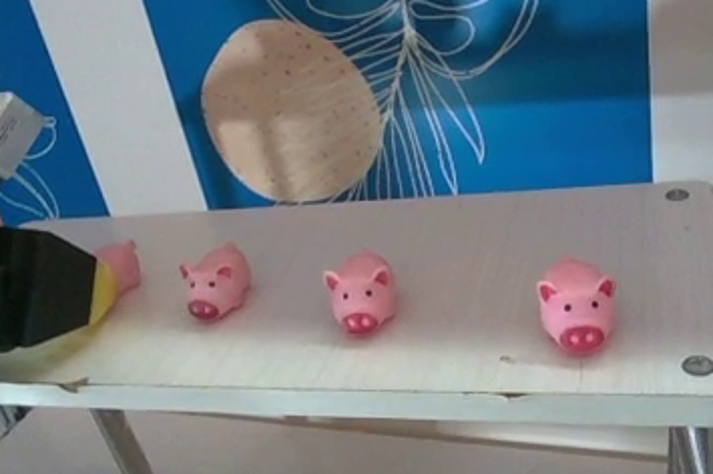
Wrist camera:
After a vertical flip (top swapped with bottom), which half of the image would the pink pig toy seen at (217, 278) be in, right or left?
left
Which side of the image has the pink pig toy in it, left or right?
left
